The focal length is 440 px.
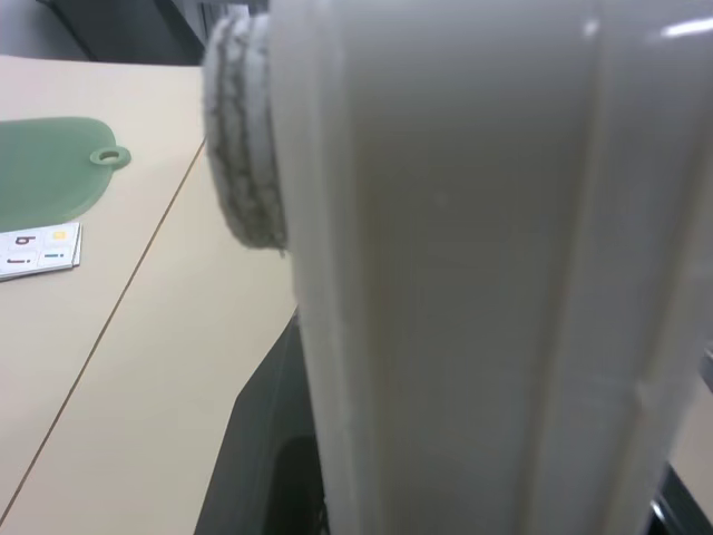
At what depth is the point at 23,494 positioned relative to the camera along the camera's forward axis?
22.9 cm

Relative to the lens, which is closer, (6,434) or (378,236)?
(378,236)

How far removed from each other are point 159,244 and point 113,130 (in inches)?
8.28

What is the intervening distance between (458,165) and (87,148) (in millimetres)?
520

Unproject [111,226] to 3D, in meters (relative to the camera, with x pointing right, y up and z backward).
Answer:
(-0.211, 0.037, -0.376)

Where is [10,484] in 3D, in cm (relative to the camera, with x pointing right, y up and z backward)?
(-18.5, -11.5, -23.2)

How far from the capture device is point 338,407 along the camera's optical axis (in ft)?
0.172

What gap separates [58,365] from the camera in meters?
0.282

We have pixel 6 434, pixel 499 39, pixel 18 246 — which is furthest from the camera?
pixel 18 246

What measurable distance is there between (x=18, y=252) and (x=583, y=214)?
0.419 metres

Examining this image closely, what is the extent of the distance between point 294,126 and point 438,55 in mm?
15

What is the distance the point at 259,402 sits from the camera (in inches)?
2.54

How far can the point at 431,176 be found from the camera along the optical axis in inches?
1.69

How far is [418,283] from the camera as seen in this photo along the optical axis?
4.7cm

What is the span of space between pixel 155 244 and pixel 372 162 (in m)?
0.366

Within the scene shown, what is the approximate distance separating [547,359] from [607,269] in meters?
0.012

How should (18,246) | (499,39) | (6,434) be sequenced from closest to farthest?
(499,39), (6,434), (18,246)

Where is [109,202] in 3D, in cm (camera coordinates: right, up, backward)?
(-22.5, 6.2, -39.7)

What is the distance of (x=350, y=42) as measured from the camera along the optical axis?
1.59 inches

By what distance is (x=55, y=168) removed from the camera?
426mm

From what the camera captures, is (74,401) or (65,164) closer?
(74,401)

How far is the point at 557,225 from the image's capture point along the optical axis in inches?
1.71

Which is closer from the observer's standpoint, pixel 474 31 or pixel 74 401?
pixel 474 31
